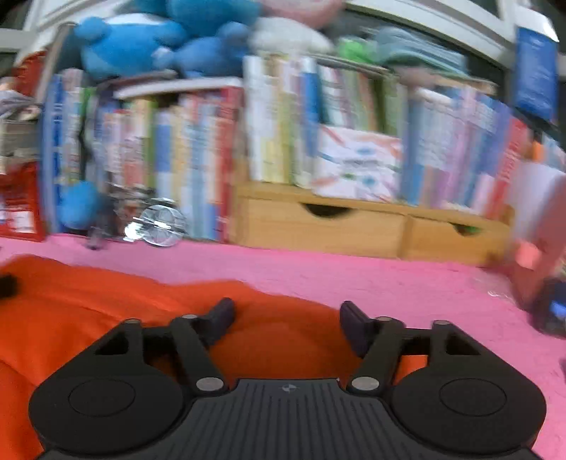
Depth estimate for the spot at pixel <452, 280>, please.
[1] 334 mm
[2] 484 mm
[3] 703 mm
1
What's the camera depth reading for the spot at pixel <473, 348>?
[1] 39 mm
[2] 64 mm
2
Which sits closer to the camera, the spot at pixel <487, 320> or the spot at pixel <482, 86>, in this frame?
[1] the spot at pixel <487, 320>
[2] the spot at pixel <482, 86>
1
Need depth of the spot at pixel <228, 165> from the camera.
[1] 523 mm
[2] 333 mm
[3] 212 mm
[4] 135 mm
2
What's the distance to the spot at pixel <259, 84> from the camera position?
[1] 1054 mm
[2] 198 mm
[3] 604 mm
[4] 346 mm
4
Find the depth of the spot at pixel <92, 104>.
[1] 1504 mm
[2] 495 mm
[3] 284 mm
[4] 863 mm
3
